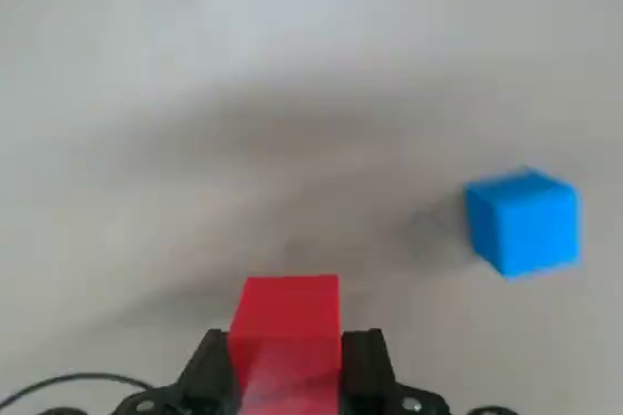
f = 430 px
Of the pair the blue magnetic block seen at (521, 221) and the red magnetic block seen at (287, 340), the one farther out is the blue magnetic block.
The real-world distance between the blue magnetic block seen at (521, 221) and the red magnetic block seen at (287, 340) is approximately 117mm.
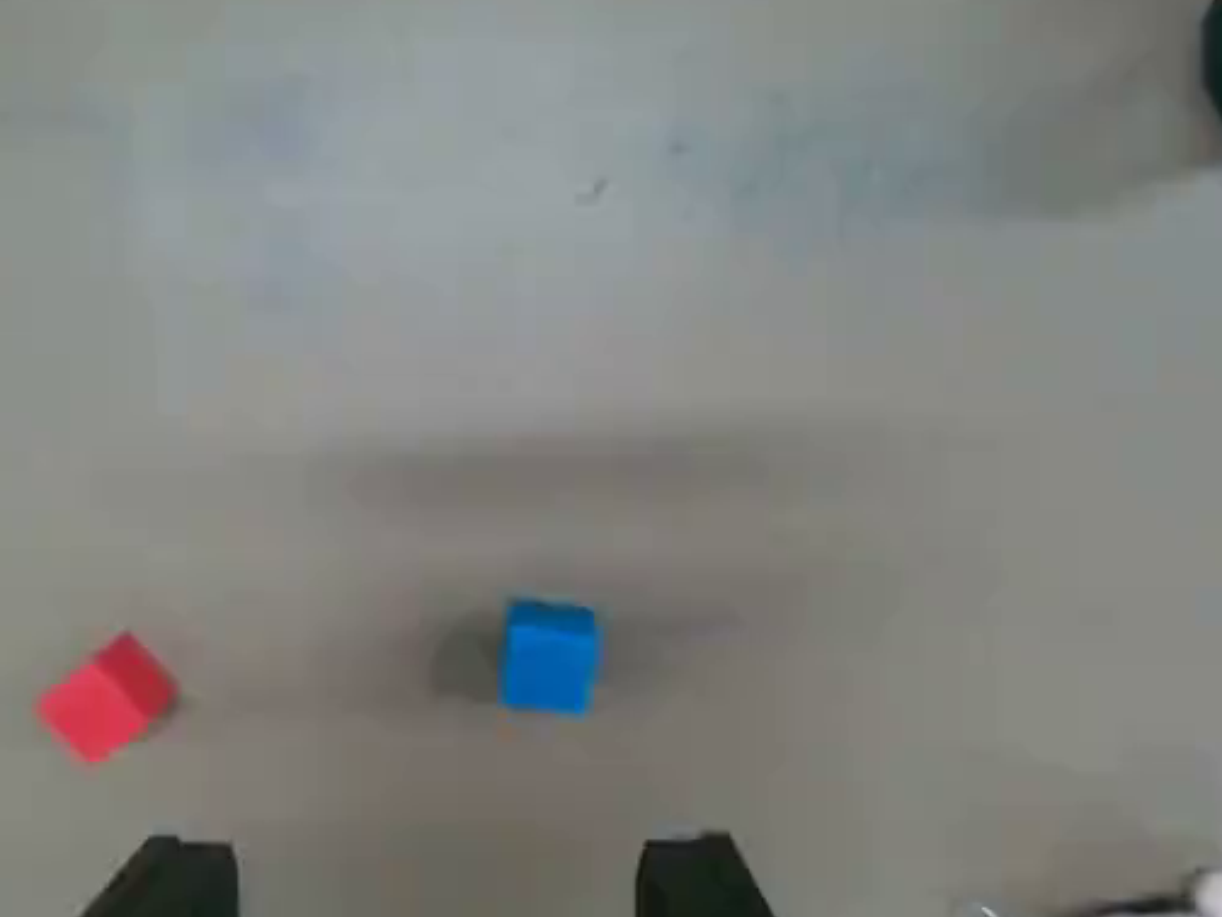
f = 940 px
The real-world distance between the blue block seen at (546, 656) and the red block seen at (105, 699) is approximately 178mm.
